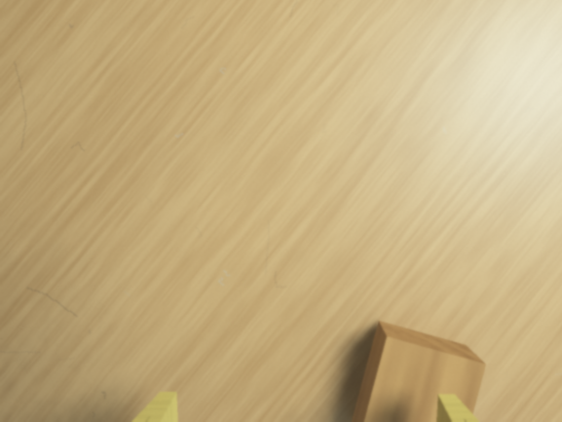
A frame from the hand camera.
The block near <415, 376> is how far from the camera? Answer in inches. Number only. 4.8
The spot at <353, 357> is how far from the camera? Answer in inches. Number only. 5.5
The spot at <534, 378> is how far from the camera? Answer in inches. Number only. 5.5
The spot at <15, 331> is how far from the camera? Answer in inches. Number only. 5.6
Looking at the image, is the spot at <15, 331> situated on the gripper's left or right? left
Compared with the jaws, is the block near <415, 376> on the left or the right? right
